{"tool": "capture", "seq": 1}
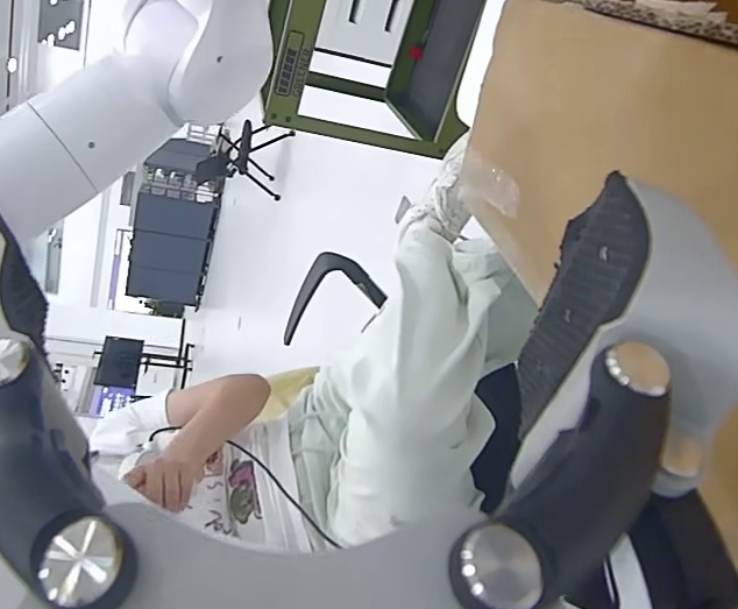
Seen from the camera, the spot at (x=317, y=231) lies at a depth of 333.3 centimeters.
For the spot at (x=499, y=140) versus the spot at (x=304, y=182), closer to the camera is the spot at (x=499, y=140).
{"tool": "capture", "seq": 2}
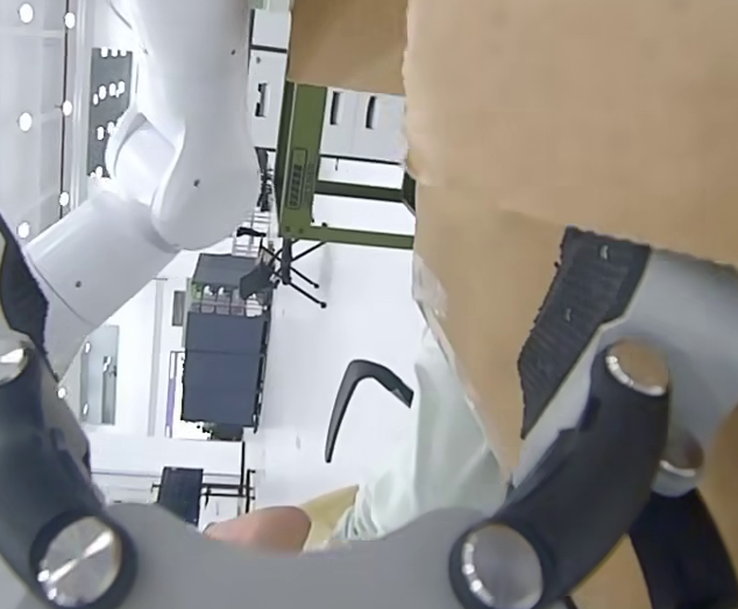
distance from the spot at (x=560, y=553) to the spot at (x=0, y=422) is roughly 7.1 centimeters
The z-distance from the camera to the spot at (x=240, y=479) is 605.4 centimeters.
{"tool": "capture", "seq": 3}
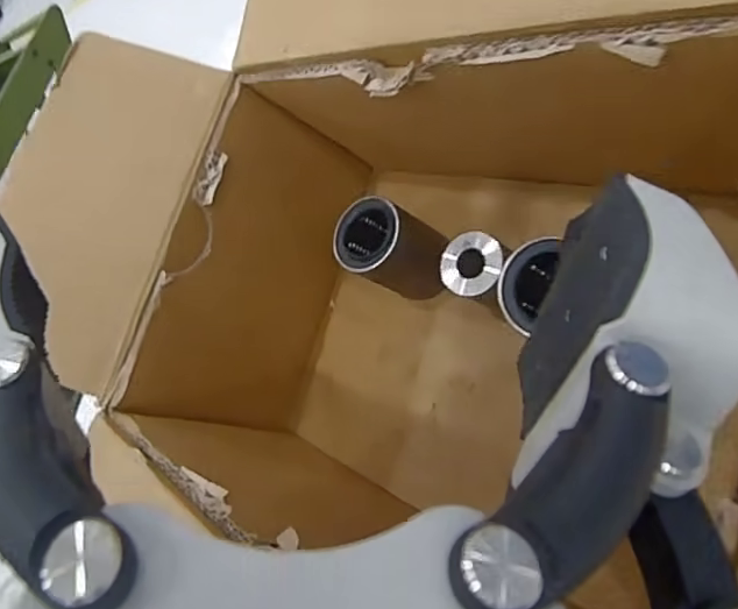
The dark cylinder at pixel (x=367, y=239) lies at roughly 37.1 centimeters from the camera.
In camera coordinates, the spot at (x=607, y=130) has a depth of 26.1 centimeters.
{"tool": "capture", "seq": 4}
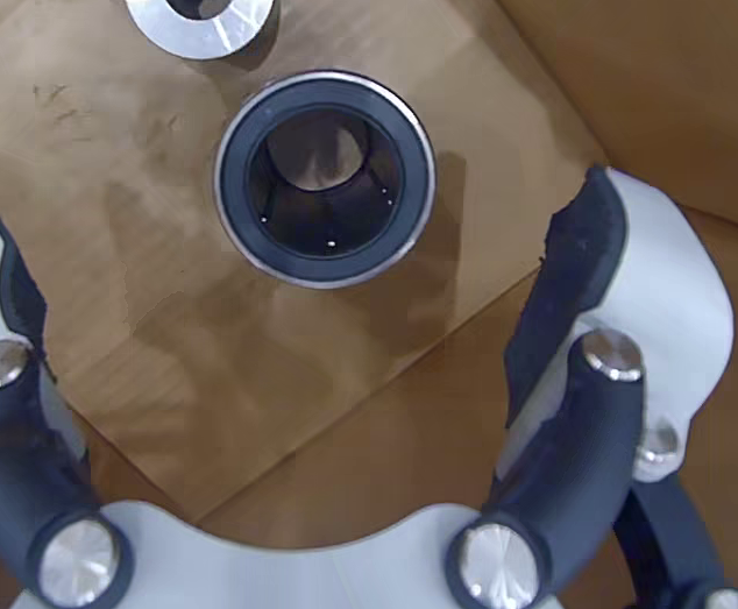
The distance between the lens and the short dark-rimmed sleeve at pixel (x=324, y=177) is 18.9 centimeters.
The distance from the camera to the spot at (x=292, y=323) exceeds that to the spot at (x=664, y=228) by 12.3 centimeters.
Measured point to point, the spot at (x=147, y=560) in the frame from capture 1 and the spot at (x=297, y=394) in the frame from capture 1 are 100.5 centimeters apart.
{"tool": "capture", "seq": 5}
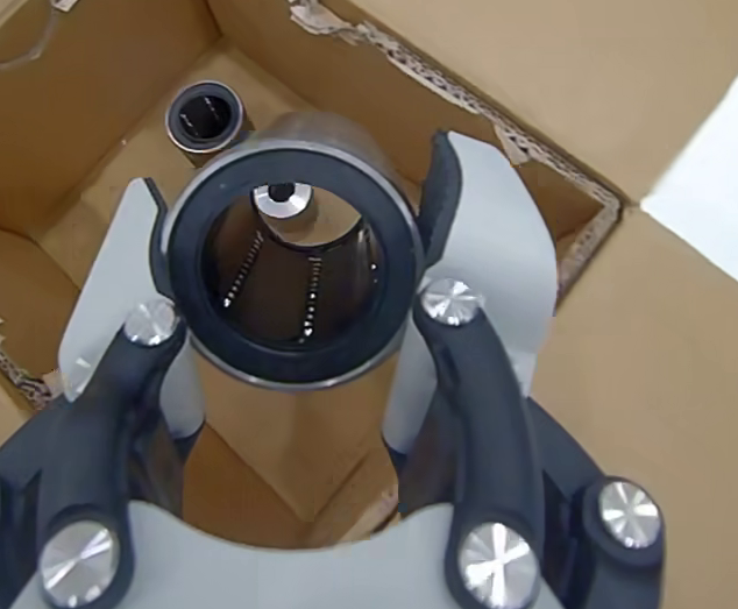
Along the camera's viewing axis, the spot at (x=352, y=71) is 29.7 centimeters out.
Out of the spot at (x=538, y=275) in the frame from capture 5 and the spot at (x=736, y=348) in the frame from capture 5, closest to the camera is the spot at (x=538, y=275) in the frame from capture 5.
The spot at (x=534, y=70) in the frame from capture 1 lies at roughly 25.1 centimeters from the camera.
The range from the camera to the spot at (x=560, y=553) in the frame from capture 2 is 6.9 centimeters.
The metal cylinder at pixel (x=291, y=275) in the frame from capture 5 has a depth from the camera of 13.3 centimeters.
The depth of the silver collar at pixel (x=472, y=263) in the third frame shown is 33.3 centimeters.
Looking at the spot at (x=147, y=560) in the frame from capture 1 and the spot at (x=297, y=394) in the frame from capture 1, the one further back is the spot at (x=297, y=394) in the frame from capture 1.
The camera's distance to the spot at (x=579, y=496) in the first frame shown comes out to 7.1 centimeters.
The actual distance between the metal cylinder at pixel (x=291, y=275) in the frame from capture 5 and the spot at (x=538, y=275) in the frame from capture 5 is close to 6.1 centimeters.
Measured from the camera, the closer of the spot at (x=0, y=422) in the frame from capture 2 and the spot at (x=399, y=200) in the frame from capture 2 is the spot at (x=0, y=422) in the frame from capture 2.
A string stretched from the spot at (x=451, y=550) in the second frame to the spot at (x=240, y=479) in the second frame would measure 638.5 centimeters.
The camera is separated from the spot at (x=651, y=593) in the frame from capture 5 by 7.6 centimeters.
